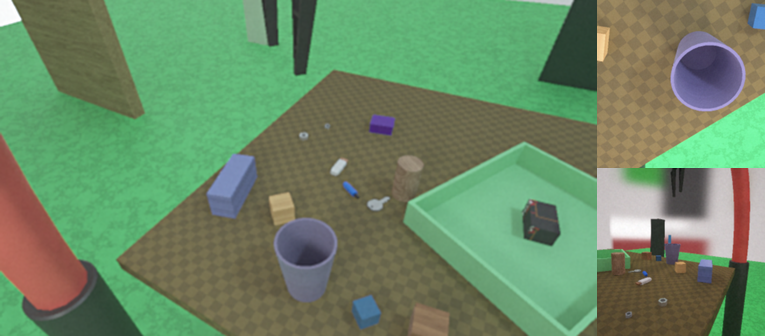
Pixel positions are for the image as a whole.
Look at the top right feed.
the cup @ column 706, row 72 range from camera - 40.3 cm.
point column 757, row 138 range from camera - 129.0 cm.
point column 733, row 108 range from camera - 44.4 cm.
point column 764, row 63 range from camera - 42.1 cm.
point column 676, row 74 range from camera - 35.1 cm.
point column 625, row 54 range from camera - 40.4 cm.
